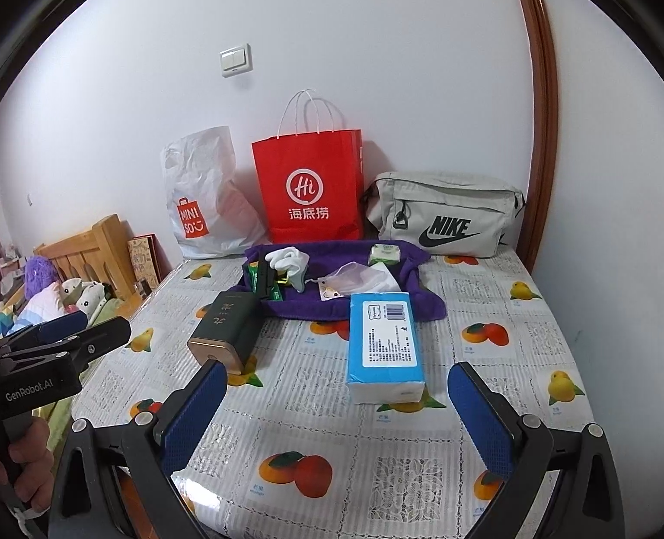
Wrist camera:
In terms of distance from the camera, does point column 432, row 449 exceed point column 258, row 422? Write 1 for yes and 0 for no. 0
How far is the tissue pack seen at column 384, row 343 from me, looking through this camera (m)? Digits only. 0.314
Is point column 268, row 457 in excess of 0.1 m from the lens? Write 1 for yes and 0 for no. 1
Is point column 505, row 112 nearer the camera than point column 415, row 403, or is it the reverse? point column 415, row 403
Estimate depth: point column 299, row 395. Report lengths in m. Digits only. 0.321
For this image, determine the depth of point column 472, row 318. Report lengths in m. Digits only. 0.407
